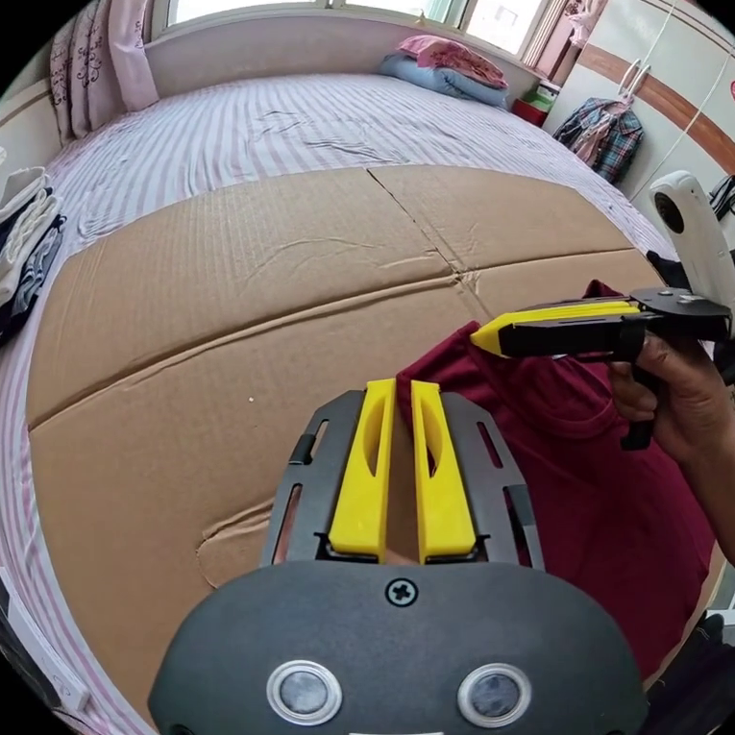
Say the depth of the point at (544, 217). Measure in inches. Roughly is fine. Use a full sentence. The estimated depth of the point at (544, 217) from the camera is 20 inches.
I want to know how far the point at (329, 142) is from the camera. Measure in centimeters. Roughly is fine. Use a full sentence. The point at (329, 142) lies at roughly 59 centimeters from the camera.
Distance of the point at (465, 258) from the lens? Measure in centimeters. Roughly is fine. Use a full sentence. In camera coordinates, the point at (465, 258) has a depth of 38 centimeters.
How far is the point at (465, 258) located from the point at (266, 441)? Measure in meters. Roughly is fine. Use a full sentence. Between the point at (465, 258) and the point at (266, 441), the distance is 0.36 meters.
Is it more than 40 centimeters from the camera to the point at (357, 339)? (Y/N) N
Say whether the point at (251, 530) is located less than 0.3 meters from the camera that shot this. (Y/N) Y
